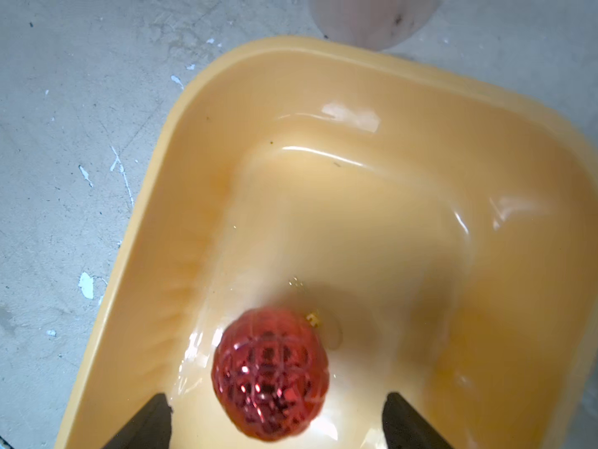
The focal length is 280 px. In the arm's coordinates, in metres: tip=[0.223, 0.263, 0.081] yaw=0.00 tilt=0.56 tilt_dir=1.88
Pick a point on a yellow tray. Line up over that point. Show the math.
Yellow tray: pixel (526, 182)
Spot straight below the gripper: (286, 386)
Offset right in the image ≈ 0.093 m
Offset up in the image ≈ 0.077 m
Image right, in the arm's axes = (cos(yaw), sin(yaw)) = (cos(0.00), sin(0.00)) = (1.000, 0.000)
Image up, in the arm's axes = (-sin(yaw), cos(yaw)) = (0.000, 1.000)
Move = offset right × image right + offset up × image up = 0.093 × (1.000, 0.000) + 0.077 × (0.000, 1.000) = (0.093, 0.077) m
Goal = tip + move = (0.223, 0.263) + (0.093, 0.077) = (0.316, 0.340) m
Length of the move = √(0.093² + 0.077²) = 0.121 m
Lined up already (within 0.02 m)? 0.121 ≥ 0.02, so no
